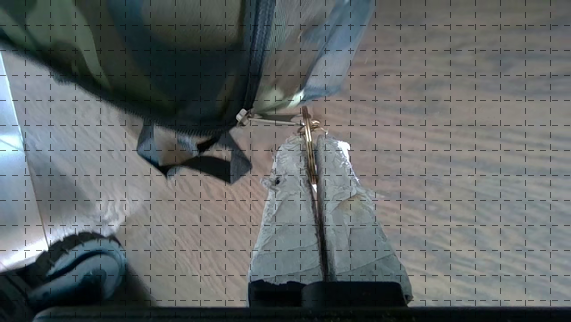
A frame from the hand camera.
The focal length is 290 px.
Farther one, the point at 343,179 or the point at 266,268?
The point at 343,179
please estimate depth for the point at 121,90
16.8 centimetres
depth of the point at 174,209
44.8 centimetres
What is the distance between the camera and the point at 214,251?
42.2 centimetres
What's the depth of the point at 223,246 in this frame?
40.9 centimetres
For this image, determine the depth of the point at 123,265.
57.5 centimetres
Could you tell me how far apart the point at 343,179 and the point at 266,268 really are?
4.0 centimetres
